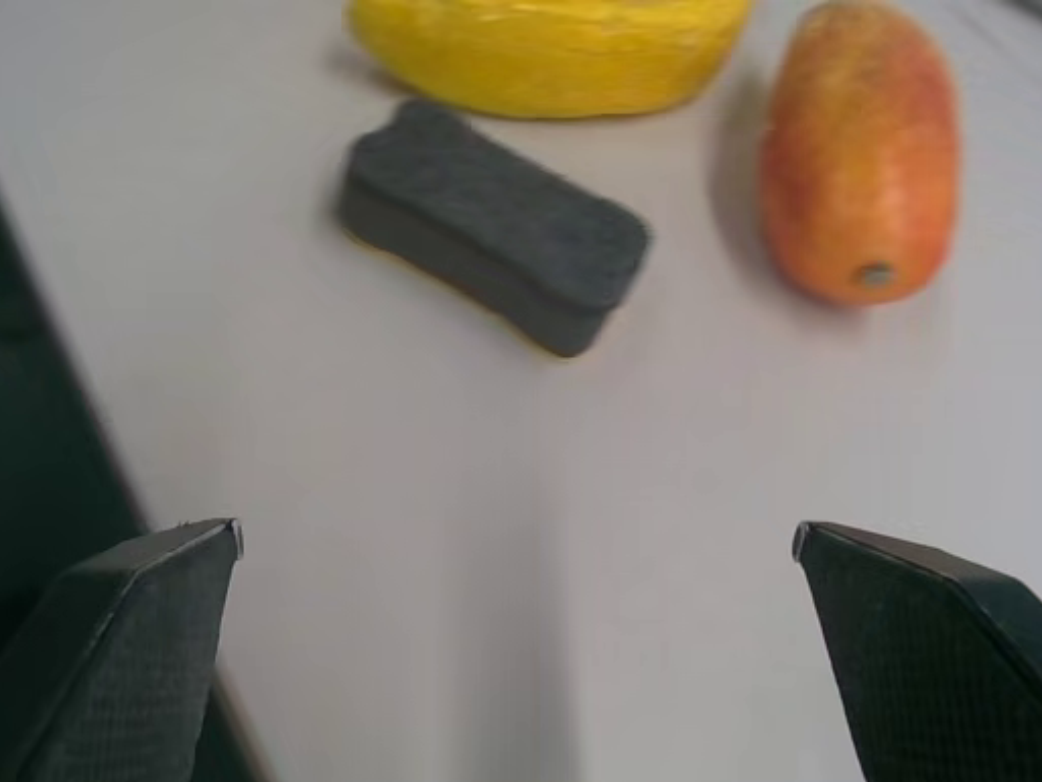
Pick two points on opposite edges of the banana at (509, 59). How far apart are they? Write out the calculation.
Physical size ~ 10.9 cm
Edges: (372, 59), (724, 59)
Size in pixels = 724 - 372 = 352 px
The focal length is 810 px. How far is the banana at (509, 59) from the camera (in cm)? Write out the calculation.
Distance from the camera = focal length * physical size / size in pixels = 810 * 10.9 / 352 = 25.1 cm
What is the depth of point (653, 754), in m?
0.172
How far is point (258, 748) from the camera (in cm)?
15.8
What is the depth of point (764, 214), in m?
0.231
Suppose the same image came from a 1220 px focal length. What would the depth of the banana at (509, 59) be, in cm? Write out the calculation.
Distance from the camera = focal length * physical size / size in pixels = 1220 * 10.9 / 352 = 37.8 cm
